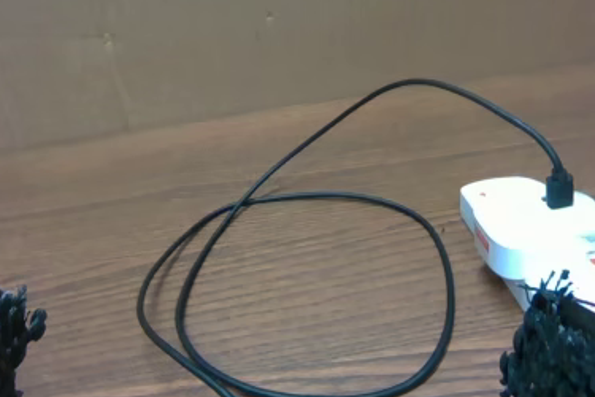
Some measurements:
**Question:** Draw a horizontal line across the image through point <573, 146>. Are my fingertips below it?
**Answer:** yes

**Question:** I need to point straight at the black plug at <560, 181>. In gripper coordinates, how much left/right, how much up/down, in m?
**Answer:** right 0.166 and down 0.083

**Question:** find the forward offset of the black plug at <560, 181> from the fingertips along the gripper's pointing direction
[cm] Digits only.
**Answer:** 18.9

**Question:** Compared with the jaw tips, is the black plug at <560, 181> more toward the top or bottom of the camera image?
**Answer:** top

